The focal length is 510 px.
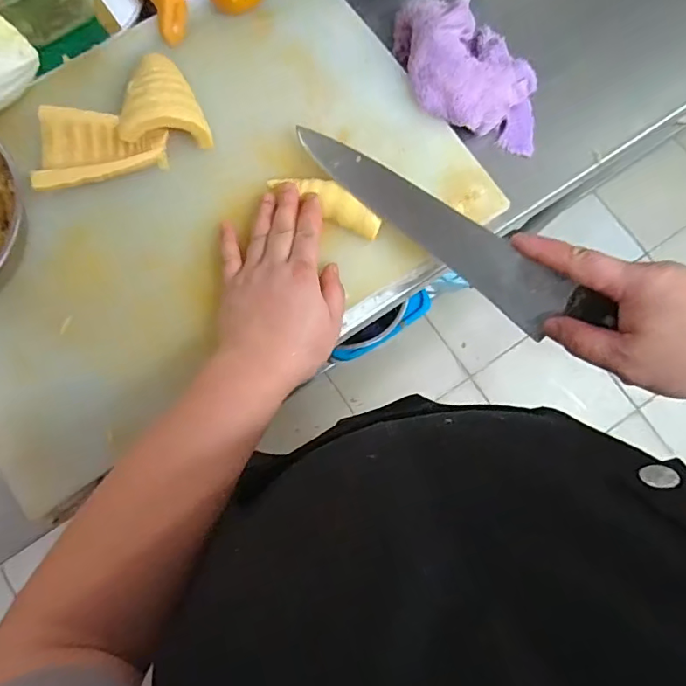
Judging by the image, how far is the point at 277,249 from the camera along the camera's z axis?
40.2 centimetres

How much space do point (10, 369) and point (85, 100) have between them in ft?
0.85

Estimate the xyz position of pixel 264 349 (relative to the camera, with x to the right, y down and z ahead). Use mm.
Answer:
(-57, 5, 360)

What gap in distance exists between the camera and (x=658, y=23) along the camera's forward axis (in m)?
0.69

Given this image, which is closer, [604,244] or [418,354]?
[418,354]

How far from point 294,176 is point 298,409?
2.908ft

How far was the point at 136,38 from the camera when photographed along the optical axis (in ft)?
1.56

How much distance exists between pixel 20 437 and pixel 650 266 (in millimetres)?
473

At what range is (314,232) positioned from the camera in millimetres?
407

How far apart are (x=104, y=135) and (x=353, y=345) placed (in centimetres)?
55.1

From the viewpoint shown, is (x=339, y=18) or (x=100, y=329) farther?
(x=339, y=18)

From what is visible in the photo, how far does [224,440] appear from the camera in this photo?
1.050 feet

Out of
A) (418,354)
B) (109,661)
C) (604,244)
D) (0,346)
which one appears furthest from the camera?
(604,244)

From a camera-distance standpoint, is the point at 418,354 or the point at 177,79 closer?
the point at 177,79

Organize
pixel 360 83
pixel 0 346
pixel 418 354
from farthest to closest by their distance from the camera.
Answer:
pixel 418 354
pixel 360 83
pixel 0 346

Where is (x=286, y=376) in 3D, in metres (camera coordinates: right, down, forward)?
(-0.043, 0.024, 0.367)

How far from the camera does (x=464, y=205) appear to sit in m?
0.47

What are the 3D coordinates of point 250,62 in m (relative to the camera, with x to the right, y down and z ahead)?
(-0.088, -0.262, 0.470)

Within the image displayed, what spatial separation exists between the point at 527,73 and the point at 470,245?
0.632 ft

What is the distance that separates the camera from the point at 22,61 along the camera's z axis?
16.39 inches

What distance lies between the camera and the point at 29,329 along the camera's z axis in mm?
404

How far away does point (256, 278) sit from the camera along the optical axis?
0.39 meters

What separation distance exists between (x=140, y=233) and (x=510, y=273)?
1.018ft
